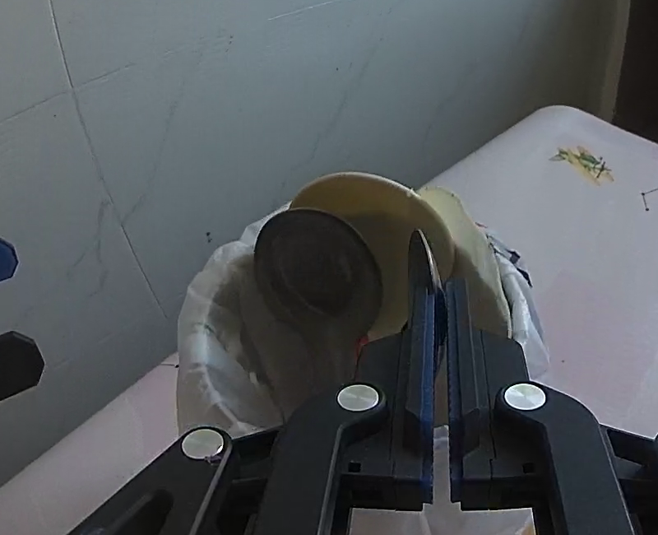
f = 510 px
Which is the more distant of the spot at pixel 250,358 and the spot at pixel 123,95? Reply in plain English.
The spot at pixel 123,95 is the farther one.
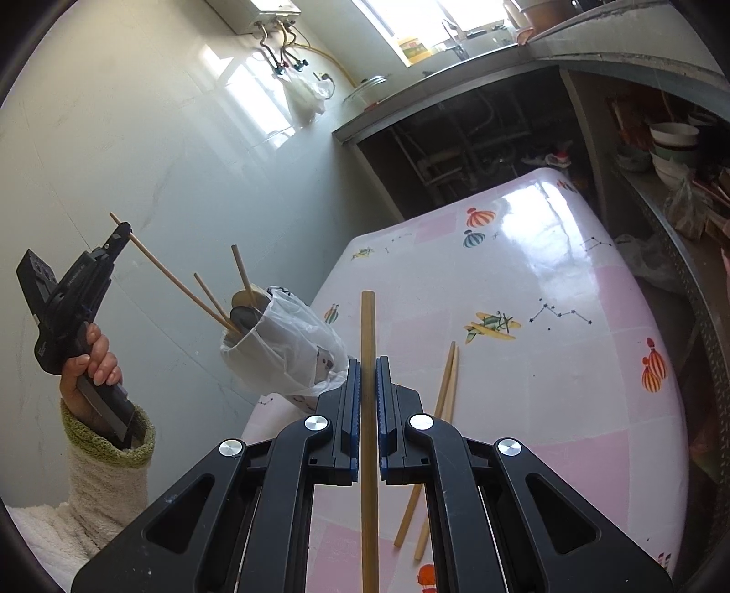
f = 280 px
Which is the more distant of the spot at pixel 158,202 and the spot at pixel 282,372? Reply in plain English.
The spot at pixel 158,202 is the farther one.
